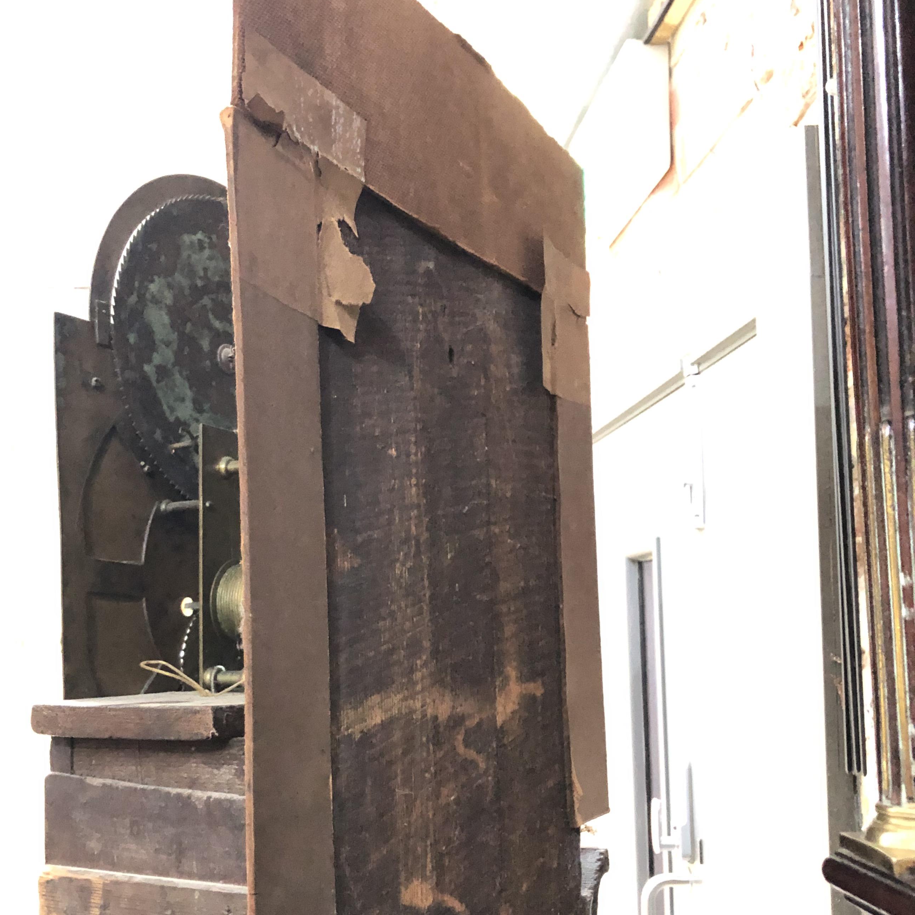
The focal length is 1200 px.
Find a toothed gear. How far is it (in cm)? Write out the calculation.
Location: (176, 332)
Endpoints: (173, 486), (178, 198)
Span in pixels = √((178 - 173)² + (486 - 198)²) = 288 px
Actual span ≈ 24.7 cm
Distance = focal length · actual span / span in pixels = 1200 · 24.7 / 288 = 102.9 cm
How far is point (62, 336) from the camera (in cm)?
98.5
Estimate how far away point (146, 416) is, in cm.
100.3
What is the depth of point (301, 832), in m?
0.634
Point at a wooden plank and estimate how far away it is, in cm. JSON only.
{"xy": [534, 776], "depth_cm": 87.4}
